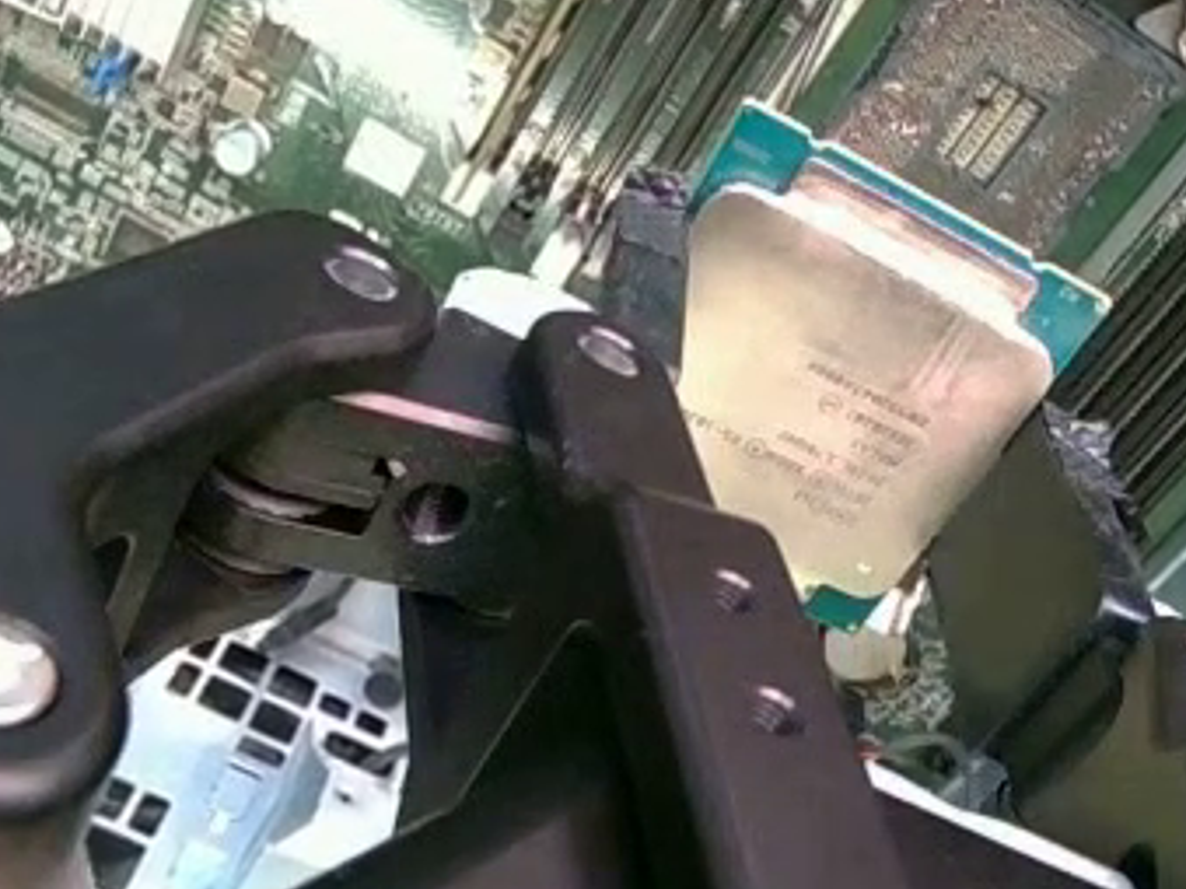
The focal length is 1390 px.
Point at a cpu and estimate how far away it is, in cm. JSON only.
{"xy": [858, 376], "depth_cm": 14.7}
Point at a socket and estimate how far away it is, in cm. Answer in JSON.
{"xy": [1058, 57], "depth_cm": 25.4}
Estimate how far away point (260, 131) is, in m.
0.270
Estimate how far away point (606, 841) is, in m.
0.074
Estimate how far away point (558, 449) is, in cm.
9.6
